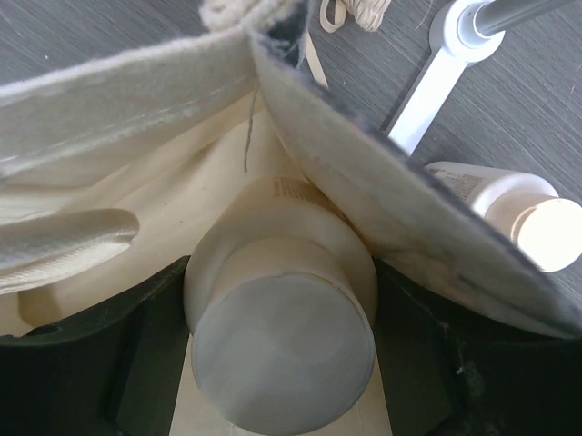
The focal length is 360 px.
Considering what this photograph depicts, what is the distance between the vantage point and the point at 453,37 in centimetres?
30.4

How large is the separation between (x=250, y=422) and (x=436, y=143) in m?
0.330

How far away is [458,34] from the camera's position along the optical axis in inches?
11.89

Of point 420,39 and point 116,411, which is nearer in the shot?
point 116,411

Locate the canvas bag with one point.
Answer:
(119, 109)

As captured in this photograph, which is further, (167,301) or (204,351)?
(167,301)

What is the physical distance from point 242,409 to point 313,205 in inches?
2.46

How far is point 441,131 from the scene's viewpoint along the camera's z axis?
349 mm

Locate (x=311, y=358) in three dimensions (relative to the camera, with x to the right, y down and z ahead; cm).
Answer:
(0.6, 3.4, 8.8)

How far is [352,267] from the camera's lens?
11.4cm

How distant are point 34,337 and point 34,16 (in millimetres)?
361

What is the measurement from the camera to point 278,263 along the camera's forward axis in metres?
0.089

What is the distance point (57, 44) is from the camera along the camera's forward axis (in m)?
0.318

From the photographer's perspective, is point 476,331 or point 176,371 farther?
point 176,371

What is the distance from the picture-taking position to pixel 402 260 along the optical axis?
0.401 ft

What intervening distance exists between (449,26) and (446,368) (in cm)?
32.2

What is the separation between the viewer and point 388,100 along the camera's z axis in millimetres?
341

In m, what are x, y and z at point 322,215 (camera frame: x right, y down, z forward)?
(0.011, -0.002, 0.113)
